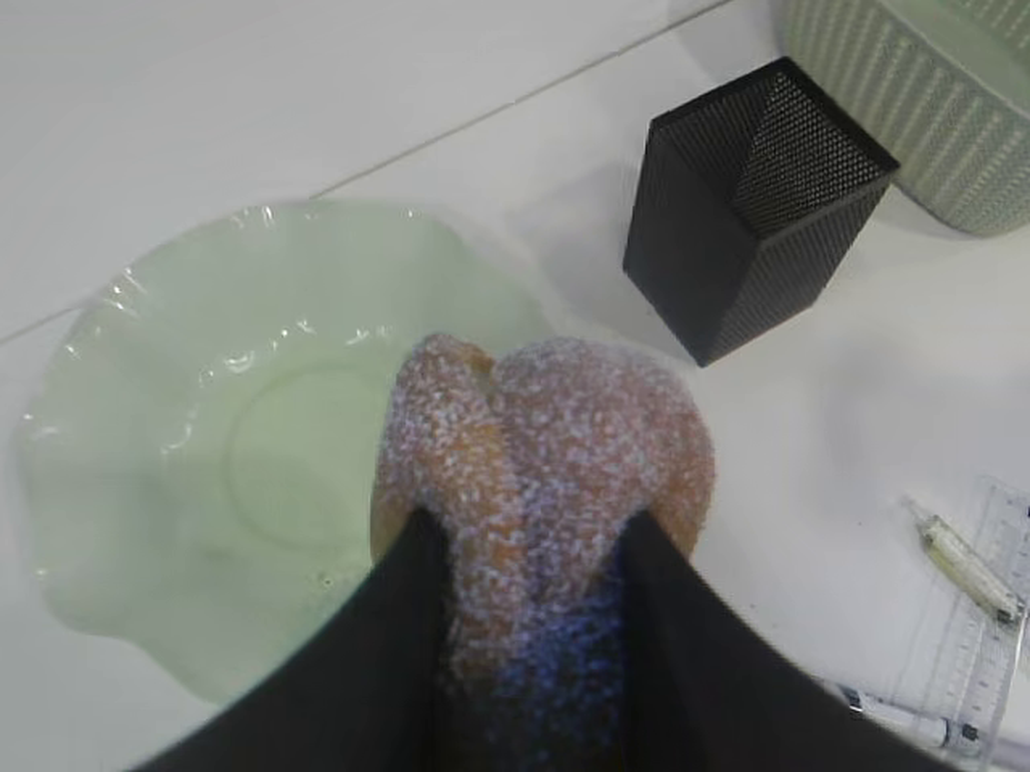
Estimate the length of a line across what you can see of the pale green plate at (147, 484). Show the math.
True size ≈ 21.4 cm
Opposite edges: (75, 627), (413, 209)
Size in the image = √((413 - 75)² + (627 - 209)²) = 538 px
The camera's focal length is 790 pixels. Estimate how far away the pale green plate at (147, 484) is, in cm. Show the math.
Depth = focal length · true size / size in the image = 790 · 21.4 / 538 = 31.4 cm
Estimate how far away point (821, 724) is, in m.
0.07
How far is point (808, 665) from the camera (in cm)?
32.9
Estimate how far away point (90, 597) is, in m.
0.29
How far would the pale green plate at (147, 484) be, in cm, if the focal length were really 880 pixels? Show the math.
Depth = focal length · true size / size in the image = 880 · 21.4 / 538 = 35.0 cm
